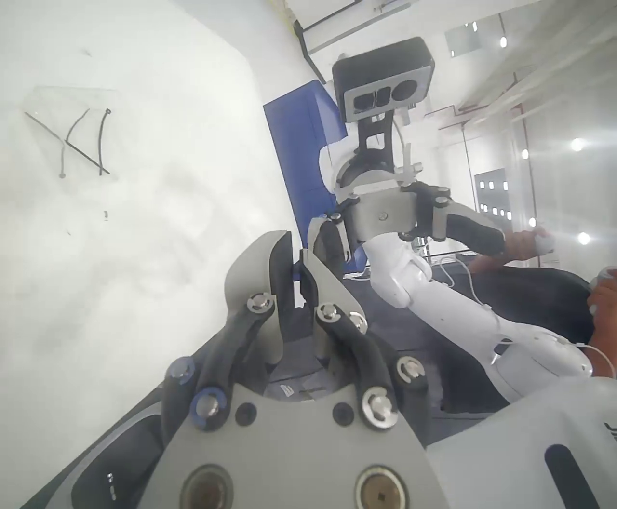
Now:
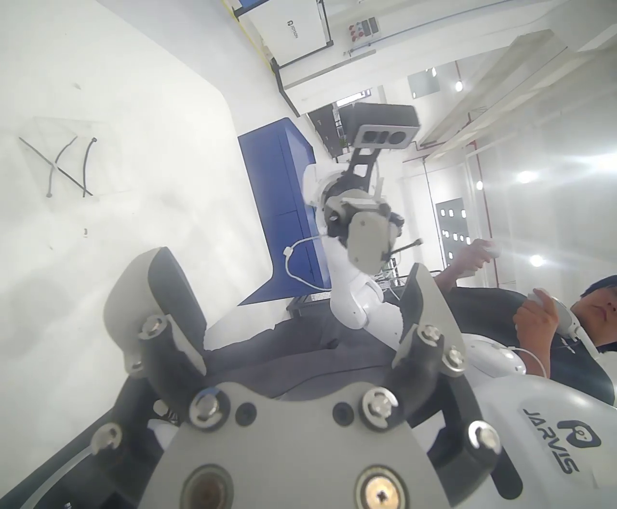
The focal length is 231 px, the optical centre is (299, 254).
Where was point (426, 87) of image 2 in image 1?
[466, 44]
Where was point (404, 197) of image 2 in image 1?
[438, 168]
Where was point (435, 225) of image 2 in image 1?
[472, 198]
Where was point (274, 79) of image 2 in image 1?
[298, 43]
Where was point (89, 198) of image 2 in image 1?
[106, 177]
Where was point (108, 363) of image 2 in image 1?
[137, 352]
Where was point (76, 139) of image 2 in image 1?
[88, 111]
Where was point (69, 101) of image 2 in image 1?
[78, 70]
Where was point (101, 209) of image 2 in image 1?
[120, 189]
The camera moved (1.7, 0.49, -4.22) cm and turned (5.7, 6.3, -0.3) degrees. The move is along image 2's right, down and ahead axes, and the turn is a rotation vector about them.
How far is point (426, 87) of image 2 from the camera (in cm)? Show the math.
Same point in image 1: (466, 44)
Lens distortion: too large to triangulate
Depth ~ 551.4 cm
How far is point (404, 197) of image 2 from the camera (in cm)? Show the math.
Same point in image 1: (438, 168)
Lens distortion: small
With the camera's turn undone = (438, 168) rotated by (-5.7, -6.3, 0.3) degrees = (402, 198)
Shift in x = 402 - 404 = -2 px, too small to triangulate
Depth ~ 679.1 cm
